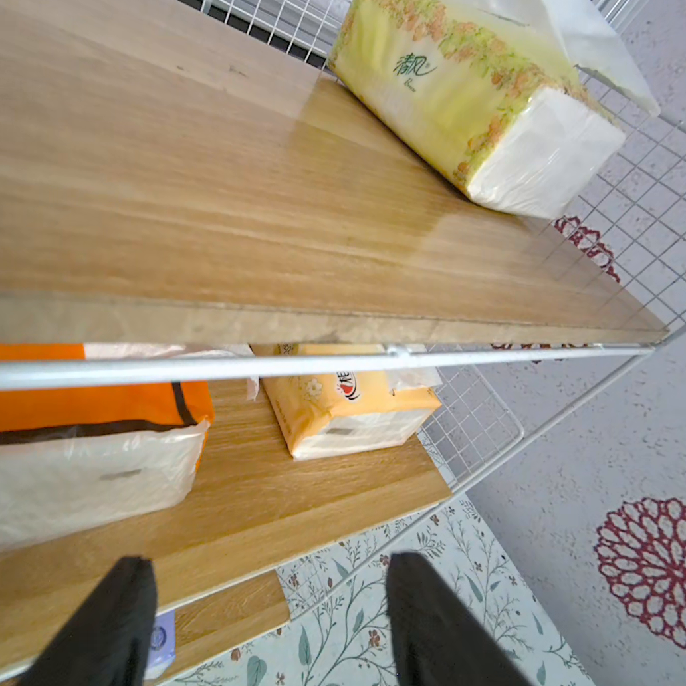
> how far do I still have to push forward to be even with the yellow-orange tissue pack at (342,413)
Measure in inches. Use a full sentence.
Along where the gripper points, the separation between its tips and the yellow-orange tissue pack at (342,413) is 5.5 in.
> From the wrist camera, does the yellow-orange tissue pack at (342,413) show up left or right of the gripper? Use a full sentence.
With the gripper as reference, the yellow-orange tissue pack at (342,413) sits to the right.
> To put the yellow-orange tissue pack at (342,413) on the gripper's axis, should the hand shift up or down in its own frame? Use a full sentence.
For pointing at the yellow-orange tissue pack at (342,413), the required vertical shift in the gripper's frame is down.
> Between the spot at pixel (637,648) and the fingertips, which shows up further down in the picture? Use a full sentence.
In the picture, the spot at pixel (637,648) appears further down.
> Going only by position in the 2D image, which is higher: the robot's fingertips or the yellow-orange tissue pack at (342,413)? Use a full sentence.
The yellow-orange tissue pack at (342,413) is higher in the 2D image.
